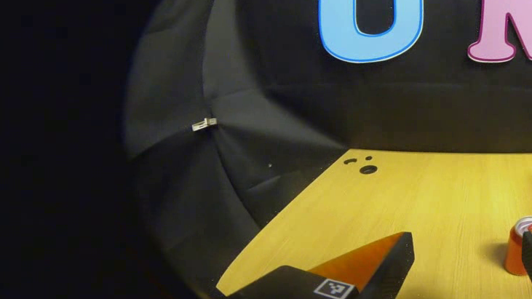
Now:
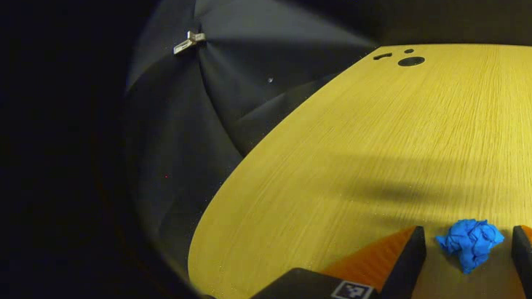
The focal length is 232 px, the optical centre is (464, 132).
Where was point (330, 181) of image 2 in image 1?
[320, 241]
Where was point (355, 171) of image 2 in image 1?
[331, 238]
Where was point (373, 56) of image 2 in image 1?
[344, 159]
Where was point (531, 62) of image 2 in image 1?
[445, 168]
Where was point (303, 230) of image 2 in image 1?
[308, 261]
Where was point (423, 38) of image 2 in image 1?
[379, 146]
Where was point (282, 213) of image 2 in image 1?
[298, 253]
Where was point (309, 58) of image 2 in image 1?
[300, 152]
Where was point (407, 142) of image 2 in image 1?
[356, 226]
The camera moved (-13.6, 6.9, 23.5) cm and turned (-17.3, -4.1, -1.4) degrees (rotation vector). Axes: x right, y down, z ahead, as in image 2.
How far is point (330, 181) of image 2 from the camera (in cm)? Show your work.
Match in image 1: (320, 241)
Lens distortion: too large to triangulate
Depth ≈ 18.0 cm
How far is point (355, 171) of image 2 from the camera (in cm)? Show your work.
Match in image 1: (331, 238)
Lens distortion: too large to triangulate
Depth ≈ 19.2 cm
